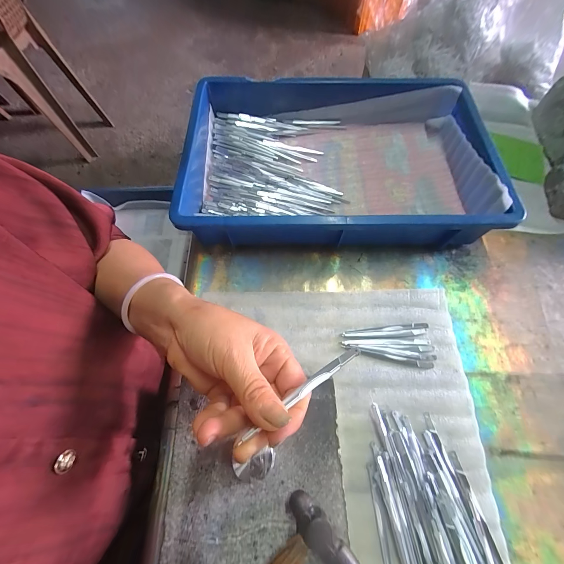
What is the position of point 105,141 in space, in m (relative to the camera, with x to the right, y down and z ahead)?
(-0.866, -0.689, 1.334)

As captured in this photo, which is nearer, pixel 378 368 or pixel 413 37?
pixel 378 368

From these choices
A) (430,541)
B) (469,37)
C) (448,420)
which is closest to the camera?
(430,541)

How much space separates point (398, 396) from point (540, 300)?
24.2 cm

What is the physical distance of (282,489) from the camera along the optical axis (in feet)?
0.762

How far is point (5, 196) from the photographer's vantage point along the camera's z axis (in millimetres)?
215

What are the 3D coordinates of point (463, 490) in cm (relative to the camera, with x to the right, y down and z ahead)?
(18.1, 20.7, 27.1)

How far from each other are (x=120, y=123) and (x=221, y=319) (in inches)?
62.48

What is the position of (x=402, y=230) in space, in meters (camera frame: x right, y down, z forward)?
(0.150, -0.064, 0.339)

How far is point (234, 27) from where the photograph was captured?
1622 millimetres

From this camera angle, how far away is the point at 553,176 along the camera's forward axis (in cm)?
42.8

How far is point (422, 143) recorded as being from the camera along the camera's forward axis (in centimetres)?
48.2

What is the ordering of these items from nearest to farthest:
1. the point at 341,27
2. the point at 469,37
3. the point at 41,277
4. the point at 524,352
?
the point at 41,277 → the point at 524,352 → the point at 469,37 → the point at 341,27

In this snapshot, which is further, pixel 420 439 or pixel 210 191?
pixel 210 191

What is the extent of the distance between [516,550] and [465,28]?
108.3cm

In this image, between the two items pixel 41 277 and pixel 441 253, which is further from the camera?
pixel 441 253

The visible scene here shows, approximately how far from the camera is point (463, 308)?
0.359 meters

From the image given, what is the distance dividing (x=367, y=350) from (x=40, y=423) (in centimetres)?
30.4

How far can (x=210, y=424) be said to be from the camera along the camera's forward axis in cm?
16.6

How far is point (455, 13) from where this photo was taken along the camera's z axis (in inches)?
28.30

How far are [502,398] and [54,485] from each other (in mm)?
425

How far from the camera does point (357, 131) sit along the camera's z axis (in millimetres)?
489

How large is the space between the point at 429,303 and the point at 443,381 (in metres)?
0.097
